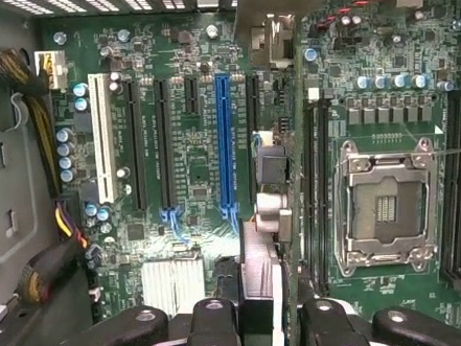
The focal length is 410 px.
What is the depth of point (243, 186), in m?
0.291
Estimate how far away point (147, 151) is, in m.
0.285
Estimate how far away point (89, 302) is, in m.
0.279
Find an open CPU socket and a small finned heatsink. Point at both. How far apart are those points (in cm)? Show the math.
Open CPU socket: at (384, 207), depth ≈ 30.0 cm
Small finned heatsink: at (173, 280), depth ≈ 29.7 cm
Difference in the image plane ≈ 16.2 cm
Depth difference = 30.0 - 29.7 = 0.3 cm
Distance = sqrt(difference in the image plane^2 + depth difference^2) = sqrt(16.2^2 + 0.3^2) = 16.2 cm
